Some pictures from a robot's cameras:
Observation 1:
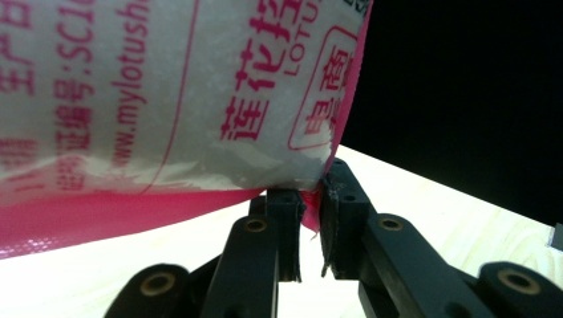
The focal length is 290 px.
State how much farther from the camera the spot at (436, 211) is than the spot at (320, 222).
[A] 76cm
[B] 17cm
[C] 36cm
B
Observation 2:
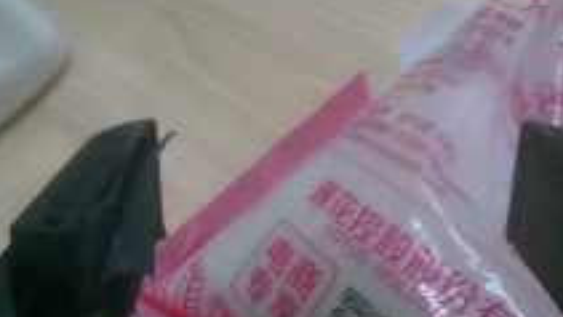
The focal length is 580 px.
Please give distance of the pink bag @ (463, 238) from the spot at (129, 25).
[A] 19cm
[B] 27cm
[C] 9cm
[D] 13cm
A
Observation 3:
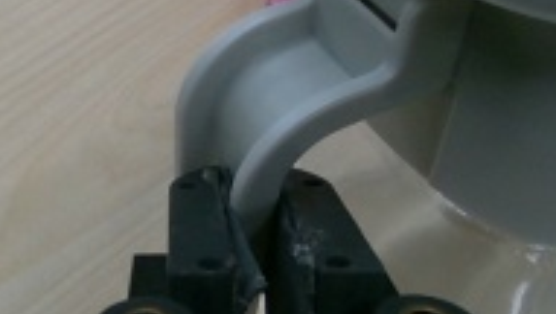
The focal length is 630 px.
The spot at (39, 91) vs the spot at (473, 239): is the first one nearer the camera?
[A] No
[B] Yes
A
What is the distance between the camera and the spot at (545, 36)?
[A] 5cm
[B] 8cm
B
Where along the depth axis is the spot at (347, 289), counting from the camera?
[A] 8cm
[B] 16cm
A
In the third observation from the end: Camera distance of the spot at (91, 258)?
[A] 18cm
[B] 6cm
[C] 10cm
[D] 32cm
A
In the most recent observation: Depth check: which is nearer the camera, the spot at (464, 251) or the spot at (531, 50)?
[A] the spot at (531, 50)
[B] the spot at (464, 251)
A
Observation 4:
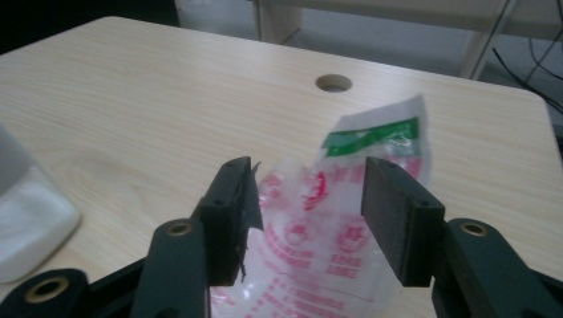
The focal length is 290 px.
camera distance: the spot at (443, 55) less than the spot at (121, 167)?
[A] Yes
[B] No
B
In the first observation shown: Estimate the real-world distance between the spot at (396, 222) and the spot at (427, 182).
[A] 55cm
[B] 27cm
B
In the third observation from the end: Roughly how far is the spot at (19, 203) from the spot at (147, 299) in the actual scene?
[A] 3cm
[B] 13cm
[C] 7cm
C
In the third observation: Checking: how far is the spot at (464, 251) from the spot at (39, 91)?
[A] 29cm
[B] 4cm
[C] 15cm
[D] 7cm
C
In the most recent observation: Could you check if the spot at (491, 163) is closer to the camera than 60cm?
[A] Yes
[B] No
A
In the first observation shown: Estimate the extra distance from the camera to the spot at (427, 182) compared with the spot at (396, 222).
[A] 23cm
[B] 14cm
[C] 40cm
A
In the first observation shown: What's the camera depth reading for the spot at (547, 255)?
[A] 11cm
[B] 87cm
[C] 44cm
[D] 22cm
D
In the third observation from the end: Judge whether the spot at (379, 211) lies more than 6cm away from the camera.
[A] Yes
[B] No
A
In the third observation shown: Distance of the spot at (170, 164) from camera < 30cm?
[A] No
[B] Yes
B
